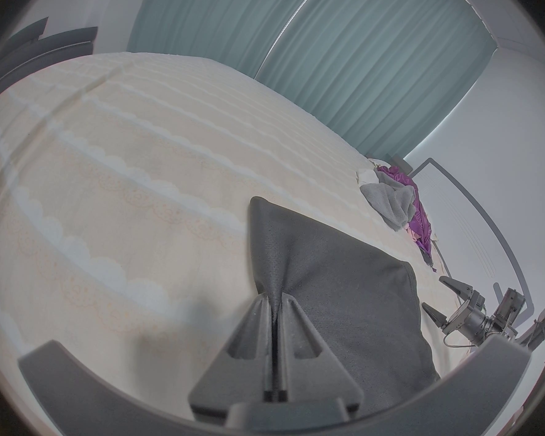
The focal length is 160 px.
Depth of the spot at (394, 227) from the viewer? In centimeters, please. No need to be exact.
38 centimeters
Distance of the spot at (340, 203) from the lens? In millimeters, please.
277 millimeters
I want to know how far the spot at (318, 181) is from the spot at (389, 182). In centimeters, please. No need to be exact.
35 centimeters
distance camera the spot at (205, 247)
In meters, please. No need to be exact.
0.11 meters
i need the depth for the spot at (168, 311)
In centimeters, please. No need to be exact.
7 centimeters
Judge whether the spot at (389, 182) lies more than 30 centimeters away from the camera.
yes
